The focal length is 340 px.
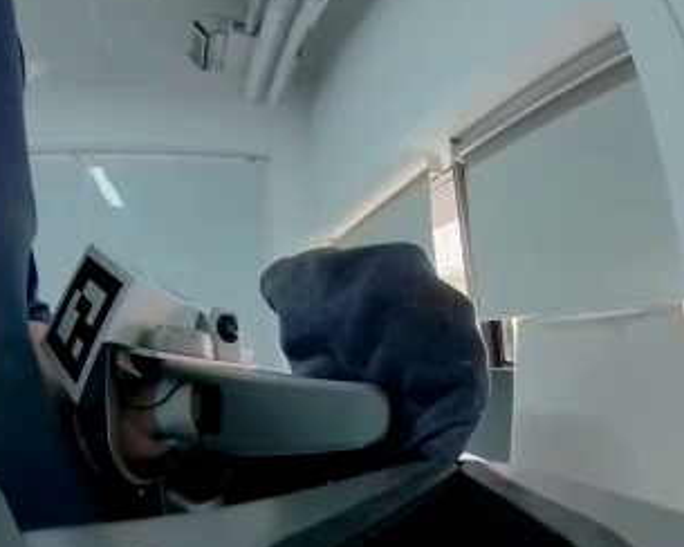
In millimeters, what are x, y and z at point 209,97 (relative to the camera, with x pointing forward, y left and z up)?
(2444, 1007, 1241)

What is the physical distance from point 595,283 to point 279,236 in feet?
6.75

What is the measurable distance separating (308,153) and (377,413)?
8.454 feet

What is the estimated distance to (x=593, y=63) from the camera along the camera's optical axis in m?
0.60

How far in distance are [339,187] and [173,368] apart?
1.78 metres

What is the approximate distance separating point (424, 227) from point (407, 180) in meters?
0.28

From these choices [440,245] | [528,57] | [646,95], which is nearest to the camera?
[646,95]

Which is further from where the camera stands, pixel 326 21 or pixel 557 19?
pixel 326 21

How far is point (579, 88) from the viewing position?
670 millimetres

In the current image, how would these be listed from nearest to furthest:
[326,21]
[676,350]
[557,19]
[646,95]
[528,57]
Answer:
[676,350], [646,95], [557,19], [528,57], [326,21]

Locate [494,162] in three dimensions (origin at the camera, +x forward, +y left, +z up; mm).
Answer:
(990, -465, 370)

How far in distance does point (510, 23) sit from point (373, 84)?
85.6cm

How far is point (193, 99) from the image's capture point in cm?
241.5

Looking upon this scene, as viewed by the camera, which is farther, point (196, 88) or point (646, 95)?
point (196, 88)

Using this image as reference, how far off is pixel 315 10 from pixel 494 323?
181.6cm

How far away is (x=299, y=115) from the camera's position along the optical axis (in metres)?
2.55

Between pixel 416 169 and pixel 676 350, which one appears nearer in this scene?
pixel 676 350

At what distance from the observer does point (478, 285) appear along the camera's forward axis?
107.4 cm

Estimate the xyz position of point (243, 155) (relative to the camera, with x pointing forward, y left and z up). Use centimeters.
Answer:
(243.6, 70.5, 80.3)

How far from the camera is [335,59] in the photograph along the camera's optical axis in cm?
207.2

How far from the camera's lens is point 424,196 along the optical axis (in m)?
1.32

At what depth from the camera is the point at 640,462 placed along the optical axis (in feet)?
0.39

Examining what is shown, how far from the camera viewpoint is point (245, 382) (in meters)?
0.14
